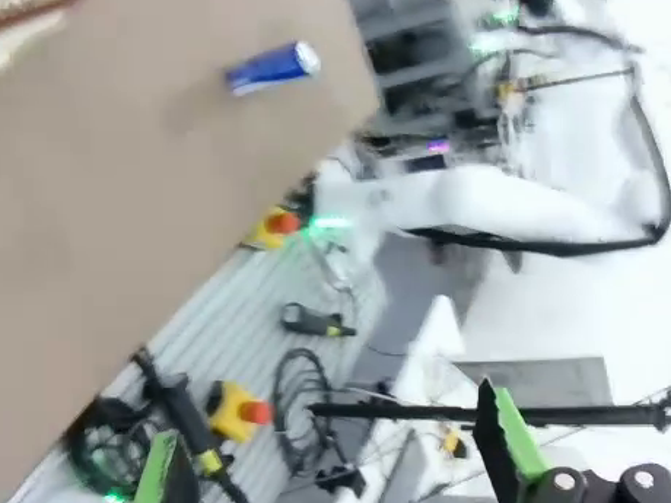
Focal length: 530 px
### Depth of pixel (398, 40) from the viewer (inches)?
112.3 inches

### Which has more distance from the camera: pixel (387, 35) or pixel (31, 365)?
pixel (387, 35)

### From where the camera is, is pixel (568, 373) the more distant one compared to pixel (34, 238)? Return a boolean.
true

